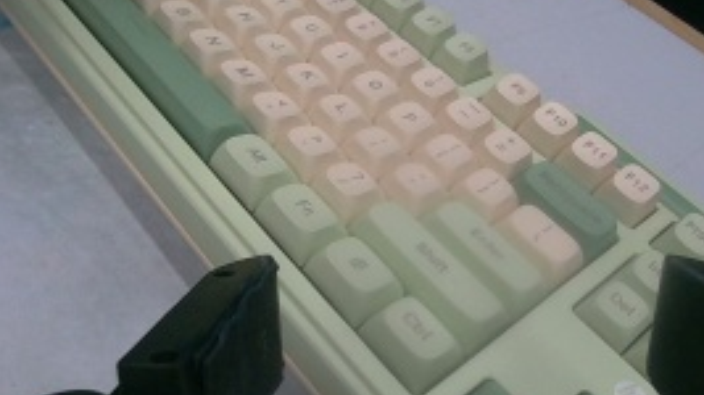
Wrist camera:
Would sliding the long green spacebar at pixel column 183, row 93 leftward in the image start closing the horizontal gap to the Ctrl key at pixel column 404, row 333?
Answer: No
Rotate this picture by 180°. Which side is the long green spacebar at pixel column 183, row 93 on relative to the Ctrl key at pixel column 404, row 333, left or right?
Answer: Right
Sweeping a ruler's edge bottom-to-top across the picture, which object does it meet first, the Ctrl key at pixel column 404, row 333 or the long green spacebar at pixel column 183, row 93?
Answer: The Ctrl key
